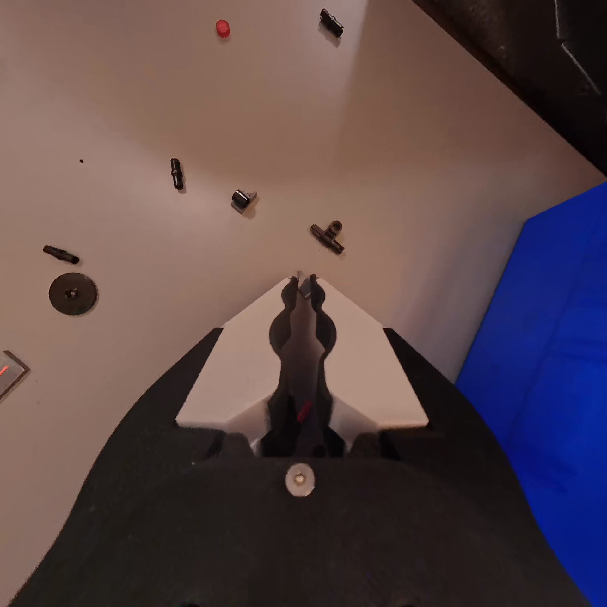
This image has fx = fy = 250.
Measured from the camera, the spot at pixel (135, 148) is fifteen centimetres away.
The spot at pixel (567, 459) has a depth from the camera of nine centimetres.
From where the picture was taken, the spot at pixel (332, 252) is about sixteen centimetres away.
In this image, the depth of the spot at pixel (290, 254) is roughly sixteen centimetres.
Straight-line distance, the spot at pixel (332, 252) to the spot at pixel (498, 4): seventeen centimetres.
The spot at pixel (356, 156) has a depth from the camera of sixteen centimetres.
